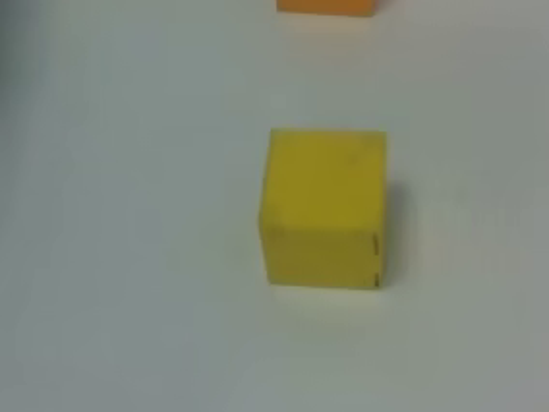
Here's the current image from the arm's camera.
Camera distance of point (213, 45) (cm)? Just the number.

48.4

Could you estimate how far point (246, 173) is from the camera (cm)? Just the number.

44.3

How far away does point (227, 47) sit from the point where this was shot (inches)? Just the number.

19.0

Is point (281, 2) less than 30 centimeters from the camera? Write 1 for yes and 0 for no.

0

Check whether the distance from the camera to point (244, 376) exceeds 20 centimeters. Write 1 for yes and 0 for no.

1

